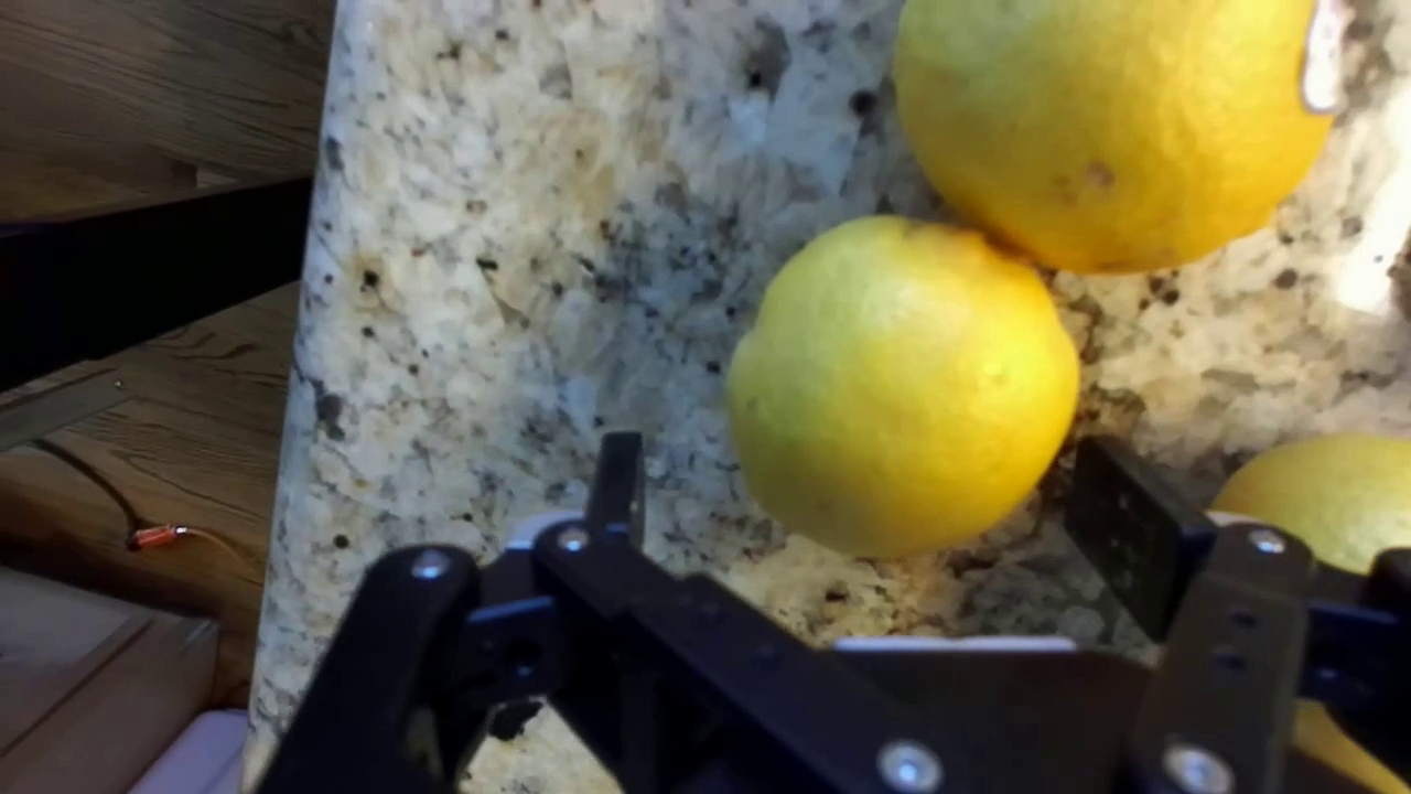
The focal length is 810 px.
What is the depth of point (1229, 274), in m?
0.168
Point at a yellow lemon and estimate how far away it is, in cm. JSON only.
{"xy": [904, 384], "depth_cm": 12.8}
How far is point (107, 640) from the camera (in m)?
1.190
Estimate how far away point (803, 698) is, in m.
0.078
